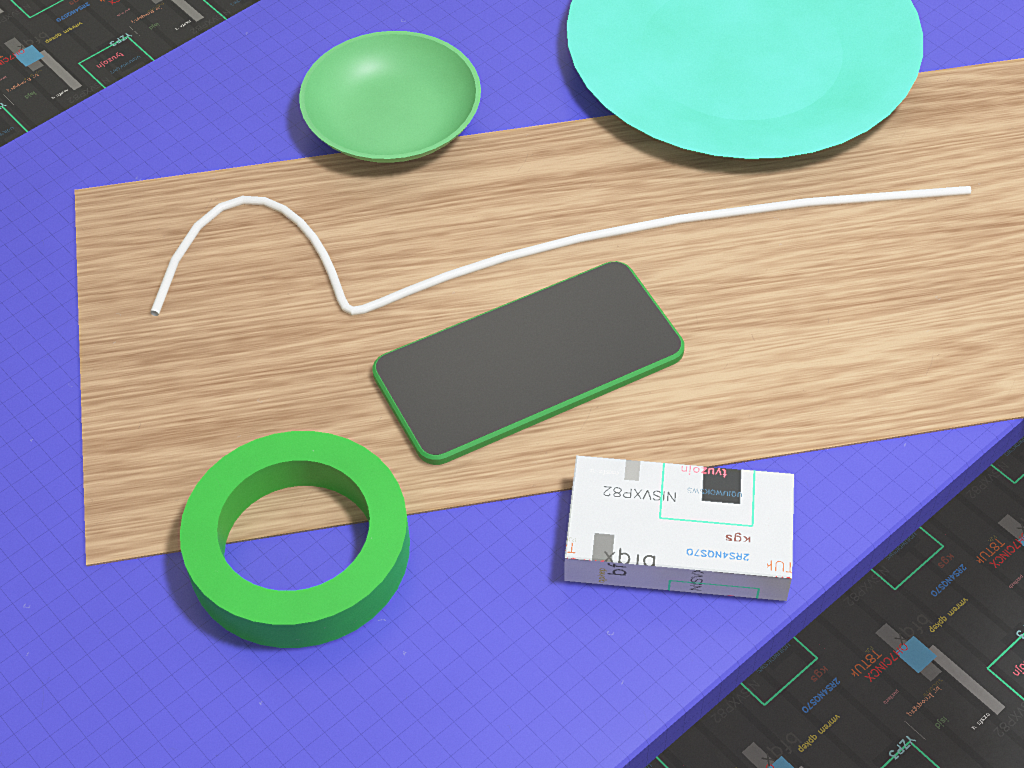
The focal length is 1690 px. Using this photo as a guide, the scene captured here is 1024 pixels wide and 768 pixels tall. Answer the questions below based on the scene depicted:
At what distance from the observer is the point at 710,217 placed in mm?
985

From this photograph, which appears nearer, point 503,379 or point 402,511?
point 402,511

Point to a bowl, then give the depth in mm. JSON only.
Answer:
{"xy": [390, 96], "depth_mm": 1048}

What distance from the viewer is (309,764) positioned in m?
0.794

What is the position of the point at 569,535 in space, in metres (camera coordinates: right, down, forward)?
(0.028, 0.075, 0.835)

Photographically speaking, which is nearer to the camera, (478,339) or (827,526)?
(827,526)

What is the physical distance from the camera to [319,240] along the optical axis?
3.213 ft

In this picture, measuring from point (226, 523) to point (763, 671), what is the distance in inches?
38.37

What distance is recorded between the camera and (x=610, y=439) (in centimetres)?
89.8

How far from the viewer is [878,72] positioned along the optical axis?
104.1 cm

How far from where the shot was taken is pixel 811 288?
0.957m

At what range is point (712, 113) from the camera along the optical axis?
1034 mm

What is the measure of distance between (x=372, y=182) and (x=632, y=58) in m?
0.186

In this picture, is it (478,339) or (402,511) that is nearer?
(402,511)

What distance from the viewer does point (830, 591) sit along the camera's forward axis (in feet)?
2.797

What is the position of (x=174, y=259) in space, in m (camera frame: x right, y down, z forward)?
(-0.194, -0.071, 0.971)

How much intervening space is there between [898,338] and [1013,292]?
0.076 metres

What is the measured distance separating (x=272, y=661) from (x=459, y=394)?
0.580 ft

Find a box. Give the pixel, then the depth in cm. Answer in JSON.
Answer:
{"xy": [681, 528], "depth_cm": 83.7}
